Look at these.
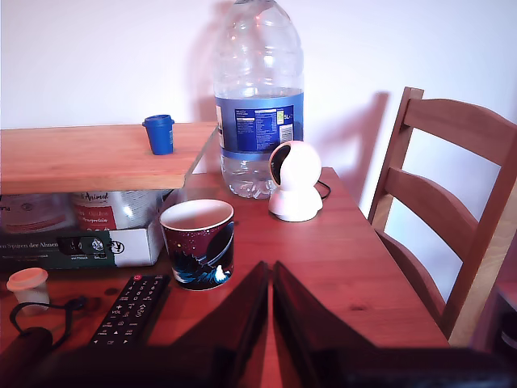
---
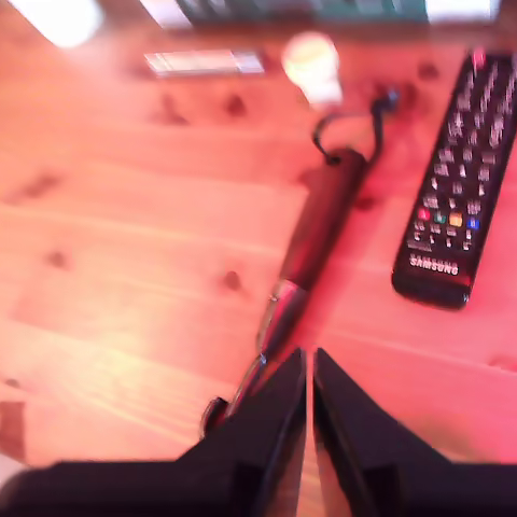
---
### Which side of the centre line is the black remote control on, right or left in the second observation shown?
right

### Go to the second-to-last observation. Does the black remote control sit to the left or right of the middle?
left

